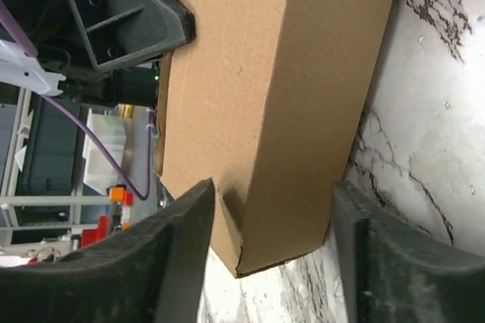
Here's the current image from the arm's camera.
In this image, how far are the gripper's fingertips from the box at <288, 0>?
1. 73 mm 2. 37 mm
1. 73 mm
